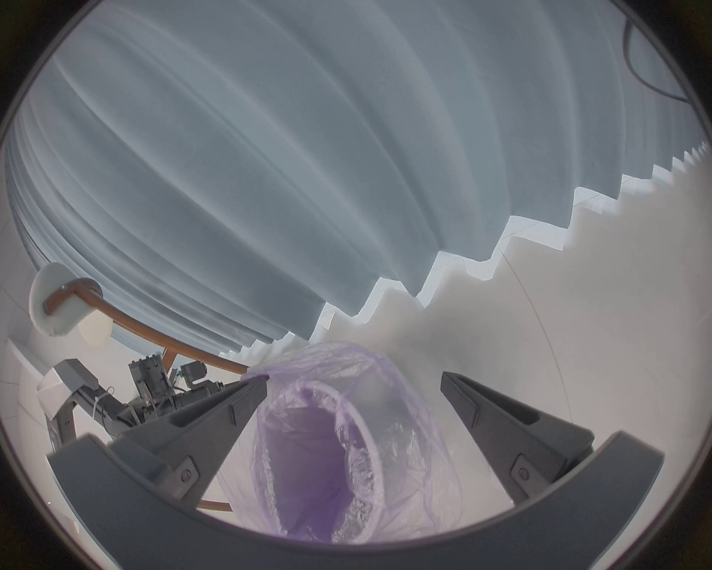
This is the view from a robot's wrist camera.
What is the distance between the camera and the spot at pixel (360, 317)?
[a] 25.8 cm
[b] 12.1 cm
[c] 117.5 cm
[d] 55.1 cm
[d] 55.1 cm
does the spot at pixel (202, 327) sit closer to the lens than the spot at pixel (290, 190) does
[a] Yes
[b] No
[b] No
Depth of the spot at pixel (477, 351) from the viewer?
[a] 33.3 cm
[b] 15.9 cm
[a] 33.3 cm
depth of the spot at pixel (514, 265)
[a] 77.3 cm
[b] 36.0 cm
[b] 36.0 cm
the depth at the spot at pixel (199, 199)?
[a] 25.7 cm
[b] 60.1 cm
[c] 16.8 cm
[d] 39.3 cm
[a] 25.7 cm
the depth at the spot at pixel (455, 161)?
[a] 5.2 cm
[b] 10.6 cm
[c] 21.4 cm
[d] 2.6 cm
[c] 21.4 cm
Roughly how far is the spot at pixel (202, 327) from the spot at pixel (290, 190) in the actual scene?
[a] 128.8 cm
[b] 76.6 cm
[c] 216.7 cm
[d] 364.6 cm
[b] 76.6 cm
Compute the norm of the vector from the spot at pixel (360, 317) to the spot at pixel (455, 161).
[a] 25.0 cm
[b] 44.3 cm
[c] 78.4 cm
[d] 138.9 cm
[b] 44.3 cm
